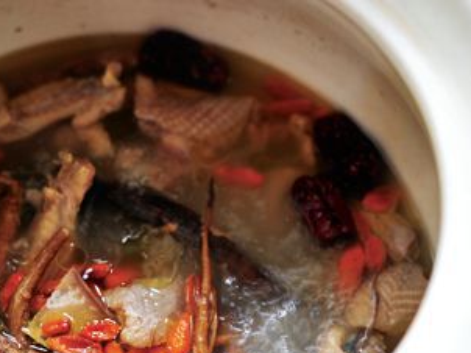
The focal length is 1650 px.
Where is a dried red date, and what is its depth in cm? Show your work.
Pixel: (183, 61)
Opposite edges: (141, 47), (228, 77)
Size in the image = sqrt((228 - 141)^2 + (77 - 47)^2) = 92 px
Physical size: about 2.7 cm
Depth = focal length * physical size / size in the image = 1650 * 2.7 / 92 = 48.4 cm
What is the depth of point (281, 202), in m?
0.483
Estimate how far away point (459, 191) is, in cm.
38.8
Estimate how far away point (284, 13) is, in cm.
45.3
